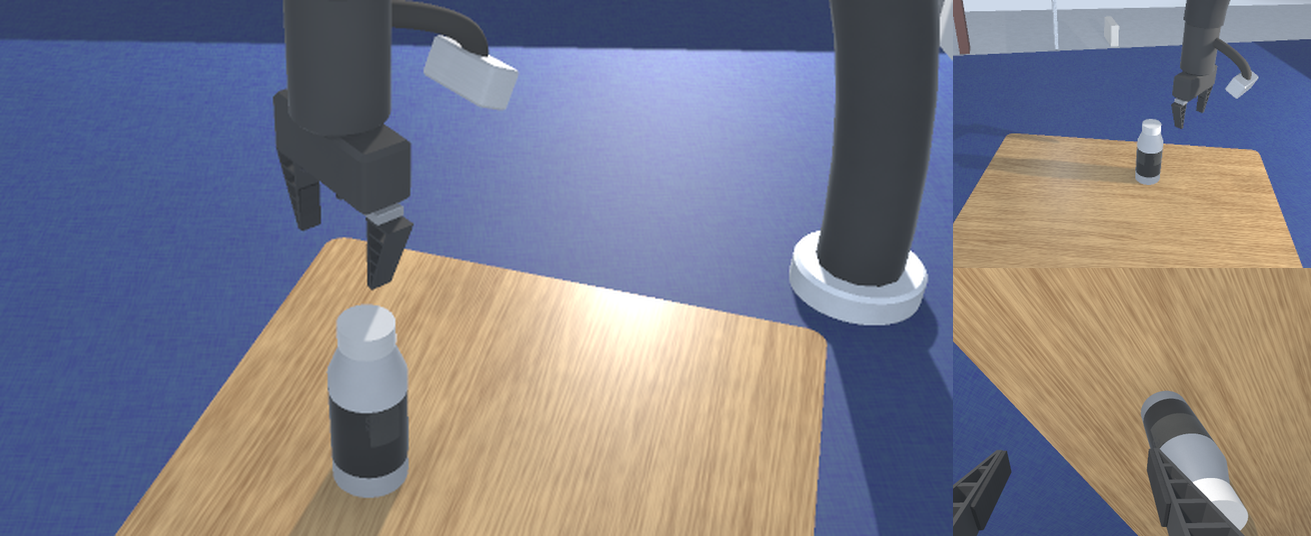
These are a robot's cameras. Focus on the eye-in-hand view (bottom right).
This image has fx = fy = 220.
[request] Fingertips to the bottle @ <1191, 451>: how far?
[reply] 6.6 centimetres
